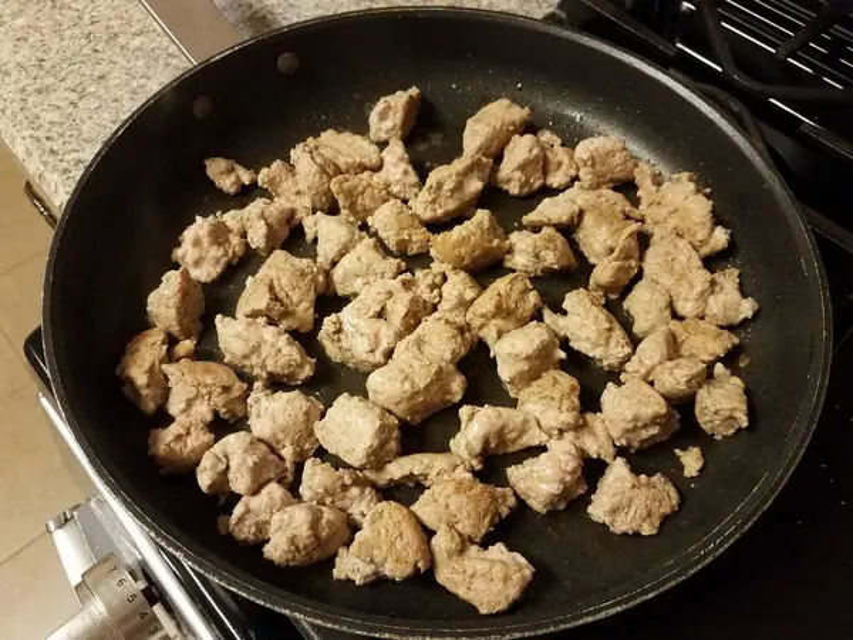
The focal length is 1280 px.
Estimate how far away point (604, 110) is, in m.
0.578
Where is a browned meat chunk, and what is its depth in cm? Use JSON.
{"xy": [464, 505], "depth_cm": 47.3}
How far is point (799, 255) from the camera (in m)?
0.503
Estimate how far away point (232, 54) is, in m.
0.546
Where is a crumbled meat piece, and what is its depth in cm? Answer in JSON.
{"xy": [374, 323], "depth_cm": 51.5}
